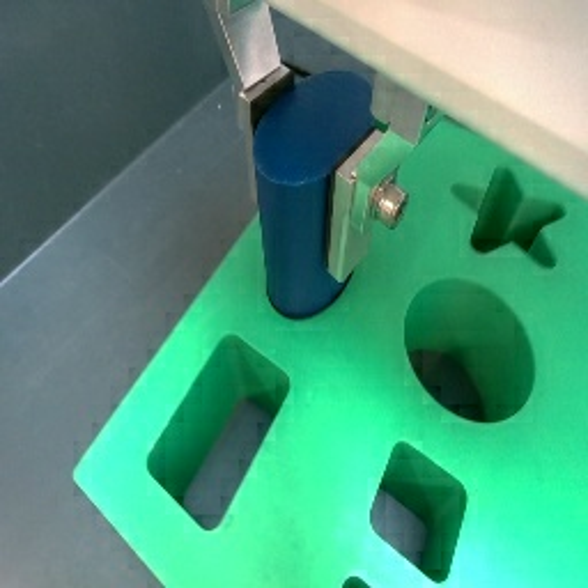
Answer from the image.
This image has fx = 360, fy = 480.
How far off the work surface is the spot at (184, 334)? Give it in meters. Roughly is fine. 0.05 m
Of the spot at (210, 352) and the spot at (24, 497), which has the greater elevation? the spot at (210, 352)
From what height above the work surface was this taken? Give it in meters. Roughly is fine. 0.18 m
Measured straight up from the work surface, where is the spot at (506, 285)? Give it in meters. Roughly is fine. 0.05 m
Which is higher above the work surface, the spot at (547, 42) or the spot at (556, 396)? the spot at (547, 42)
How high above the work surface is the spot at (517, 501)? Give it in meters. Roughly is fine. 0.05 m
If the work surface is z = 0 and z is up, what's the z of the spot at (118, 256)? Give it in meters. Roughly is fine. 0.00 m
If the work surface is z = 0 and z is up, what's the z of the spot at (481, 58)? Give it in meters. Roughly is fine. 0.15 m
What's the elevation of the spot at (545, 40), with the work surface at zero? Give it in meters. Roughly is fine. 0.15 m
